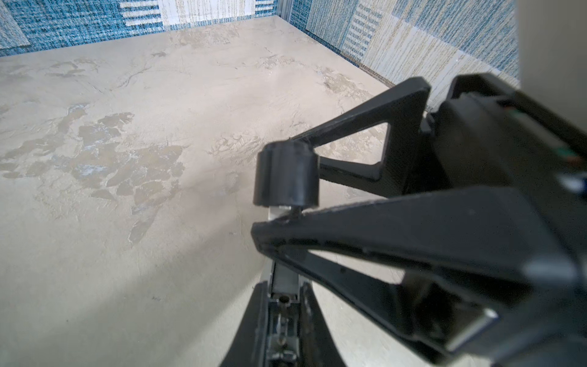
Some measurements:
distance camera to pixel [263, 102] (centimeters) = 34.1
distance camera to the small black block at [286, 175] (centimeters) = 7.6
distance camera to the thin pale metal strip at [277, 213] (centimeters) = 8.2
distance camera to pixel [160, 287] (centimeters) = 17.2
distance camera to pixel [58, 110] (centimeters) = 25.0
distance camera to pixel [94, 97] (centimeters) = 27.4
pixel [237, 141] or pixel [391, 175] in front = pixel [391, 175]
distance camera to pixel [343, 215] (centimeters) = 6.4
